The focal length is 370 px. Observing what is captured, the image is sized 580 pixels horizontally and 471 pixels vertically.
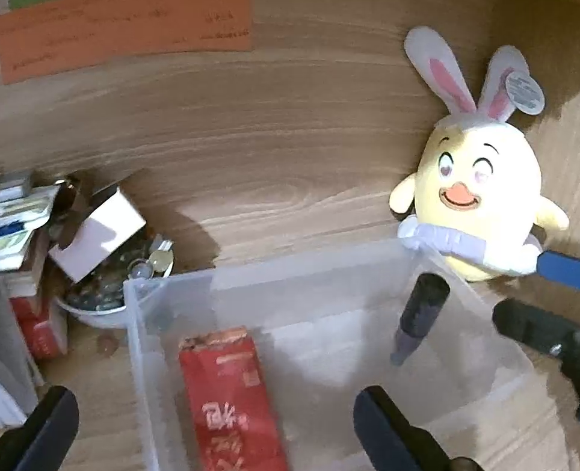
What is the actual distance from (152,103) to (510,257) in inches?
13.97

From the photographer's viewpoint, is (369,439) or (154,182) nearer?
(369,439)

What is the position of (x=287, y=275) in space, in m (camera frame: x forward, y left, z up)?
(0.282, 0.002, -0.030)

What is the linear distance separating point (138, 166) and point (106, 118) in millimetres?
55

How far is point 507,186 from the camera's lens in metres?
0.325

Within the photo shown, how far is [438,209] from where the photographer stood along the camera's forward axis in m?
0.375

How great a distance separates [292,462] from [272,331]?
120mm

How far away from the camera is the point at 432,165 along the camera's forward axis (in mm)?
388

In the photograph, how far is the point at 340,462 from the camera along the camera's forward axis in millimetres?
153

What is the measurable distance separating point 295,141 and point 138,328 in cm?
24.0

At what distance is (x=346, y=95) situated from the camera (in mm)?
361

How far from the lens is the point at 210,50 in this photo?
281 millimetres

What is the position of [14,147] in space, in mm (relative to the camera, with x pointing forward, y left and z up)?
(239, 221, 83)

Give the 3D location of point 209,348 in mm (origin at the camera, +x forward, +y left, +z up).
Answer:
(250, 57, -80)

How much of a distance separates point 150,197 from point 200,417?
0.668ft

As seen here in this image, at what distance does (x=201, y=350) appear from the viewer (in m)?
0.247

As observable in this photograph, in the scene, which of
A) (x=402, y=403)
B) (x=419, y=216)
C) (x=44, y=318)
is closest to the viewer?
(x=44, y=318)

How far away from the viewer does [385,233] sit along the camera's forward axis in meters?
0.465

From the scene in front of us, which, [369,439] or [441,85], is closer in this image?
[369,439]

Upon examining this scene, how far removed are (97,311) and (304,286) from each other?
0.162 metres

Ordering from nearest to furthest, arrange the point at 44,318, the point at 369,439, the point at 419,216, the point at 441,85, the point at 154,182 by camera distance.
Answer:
the point at 369,439 < the point at 44,318 < the point at 154,182 < the point at 441,85 < the point at 419,216

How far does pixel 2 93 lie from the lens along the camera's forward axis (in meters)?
0.213

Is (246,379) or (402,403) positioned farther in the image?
(402,403)
